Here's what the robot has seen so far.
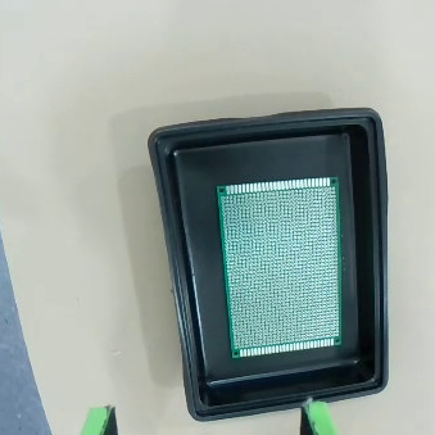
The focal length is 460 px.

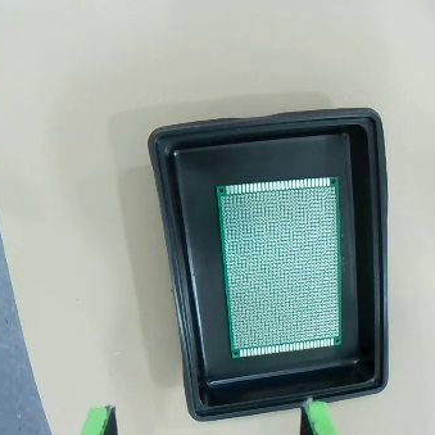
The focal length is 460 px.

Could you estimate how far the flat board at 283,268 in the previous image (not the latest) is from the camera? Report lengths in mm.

Approximately 303 mm

